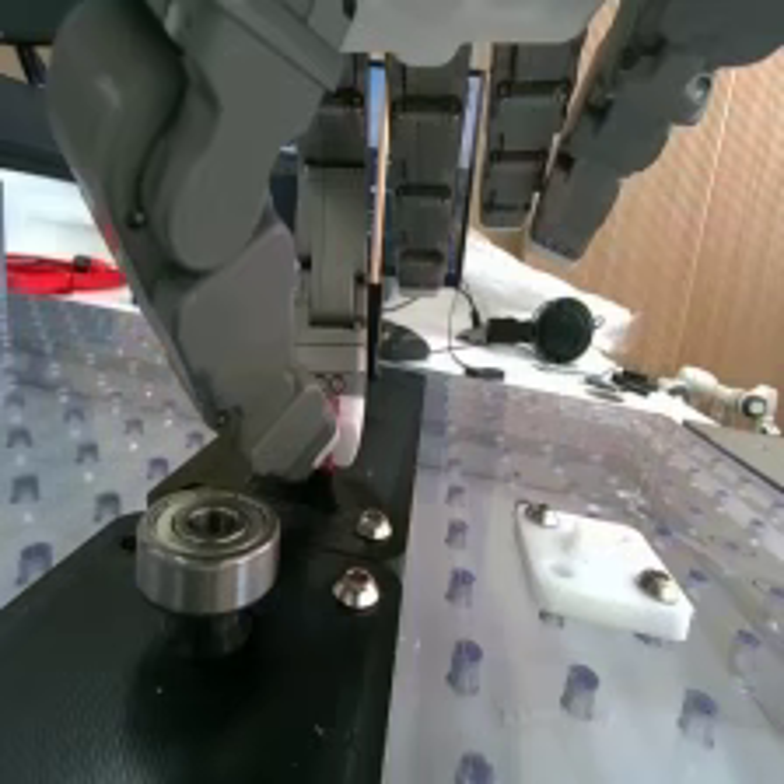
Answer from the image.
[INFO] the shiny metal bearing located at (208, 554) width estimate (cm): 2.2
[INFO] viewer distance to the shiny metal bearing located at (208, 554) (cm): 7.5
